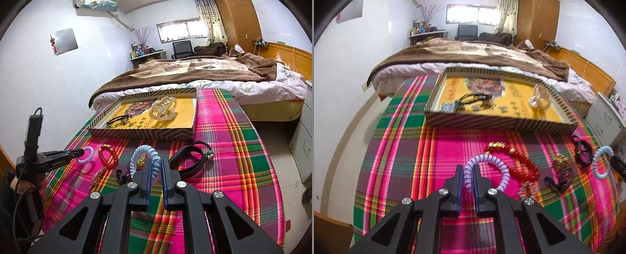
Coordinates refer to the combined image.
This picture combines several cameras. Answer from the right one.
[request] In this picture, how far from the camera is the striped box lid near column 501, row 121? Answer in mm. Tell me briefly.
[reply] 186 mm from the camera.
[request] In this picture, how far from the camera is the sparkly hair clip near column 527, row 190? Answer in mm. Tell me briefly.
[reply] 135 mm from the camera.
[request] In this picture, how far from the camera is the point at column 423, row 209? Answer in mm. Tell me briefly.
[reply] 65 mm from the camera.
